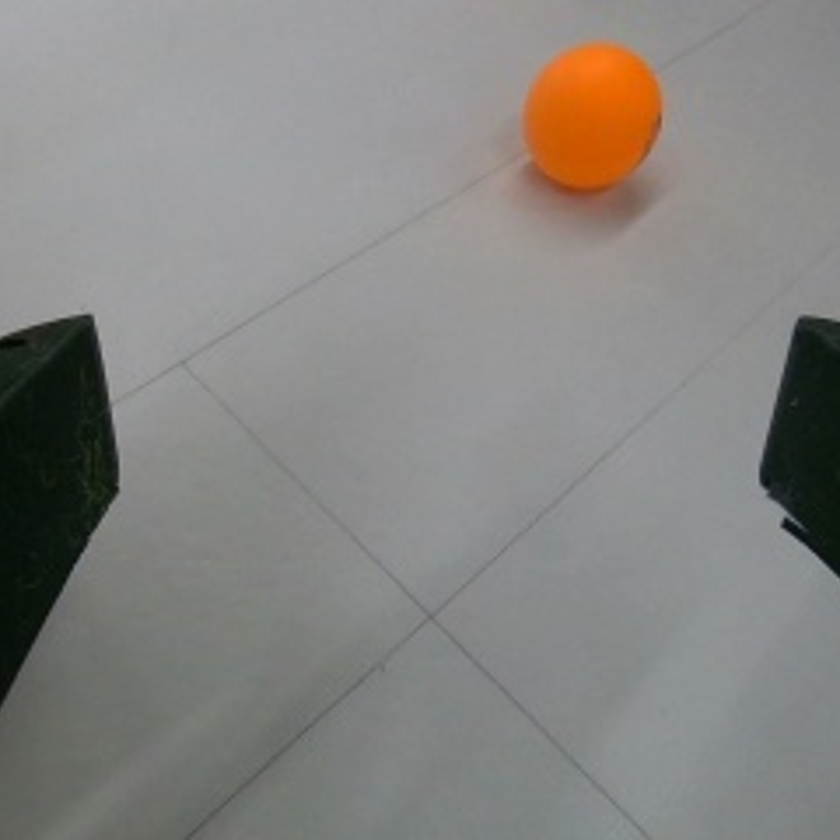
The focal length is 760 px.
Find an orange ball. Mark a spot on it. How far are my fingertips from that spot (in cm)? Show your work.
Where the fingertips would meet: pixel (425, 387), depth ≈ 10.8 cm
Orange ball: pixel (596, 92), depth ≈ 20.8 cm
Ahead = object depth - fingertip depth = 20.8 - 10.8 = 10.0 cm
Right of the fingertips ≈ 5.2 cm
Down from the fingertips ≈ -8.6 cm
Distance = sqrt(ahead^2 + right^2 + down^2) = sqrt(10.0^2 + 5.2^2 + (-8.6)^2) = 14.2 cm
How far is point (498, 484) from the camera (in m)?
0.17
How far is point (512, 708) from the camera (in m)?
0.15
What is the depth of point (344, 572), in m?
0.16
